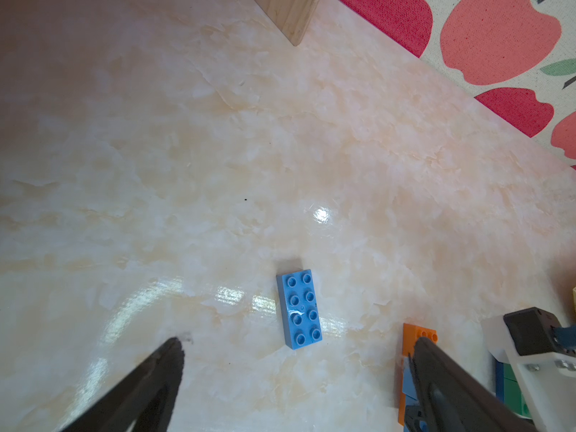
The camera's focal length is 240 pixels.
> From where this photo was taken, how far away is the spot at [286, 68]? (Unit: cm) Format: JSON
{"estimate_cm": 31.3}
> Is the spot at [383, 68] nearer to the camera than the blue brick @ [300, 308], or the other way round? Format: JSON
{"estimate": "blue brick @ [300, 308]"}
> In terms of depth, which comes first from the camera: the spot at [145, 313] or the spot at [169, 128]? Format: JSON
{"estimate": "spot at [145, 313]"}
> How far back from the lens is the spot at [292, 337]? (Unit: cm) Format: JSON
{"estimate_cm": 22.4}
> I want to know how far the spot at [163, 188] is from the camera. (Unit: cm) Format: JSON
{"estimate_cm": 23.4}
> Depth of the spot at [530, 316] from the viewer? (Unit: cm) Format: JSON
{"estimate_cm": 17.8}
